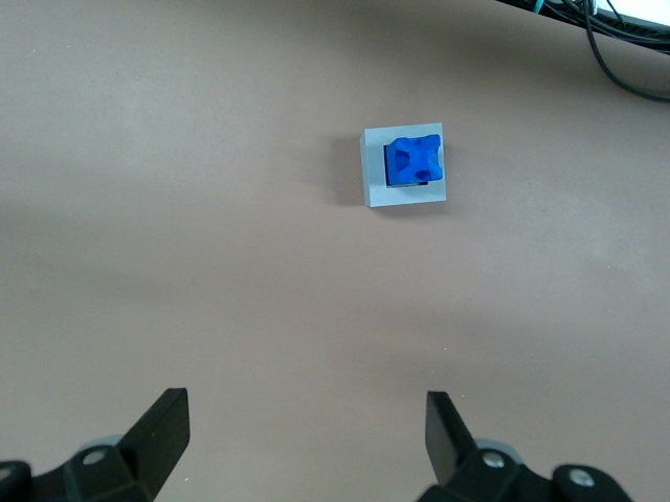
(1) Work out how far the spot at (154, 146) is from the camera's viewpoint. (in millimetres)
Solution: That's 535 millimetres.
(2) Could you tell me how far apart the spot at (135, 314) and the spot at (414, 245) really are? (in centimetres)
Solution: My estimate is 40.1 centimetres.
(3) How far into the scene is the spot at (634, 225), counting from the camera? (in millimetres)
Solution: Around 573 millimetres.
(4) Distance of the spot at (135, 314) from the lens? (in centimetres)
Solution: The camera is 56.1 centimetres from the spot at (135, 314).
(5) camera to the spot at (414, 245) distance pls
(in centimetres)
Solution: 56.4 centimetres, roughly.
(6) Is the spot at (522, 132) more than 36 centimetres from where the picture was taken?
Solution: Yep
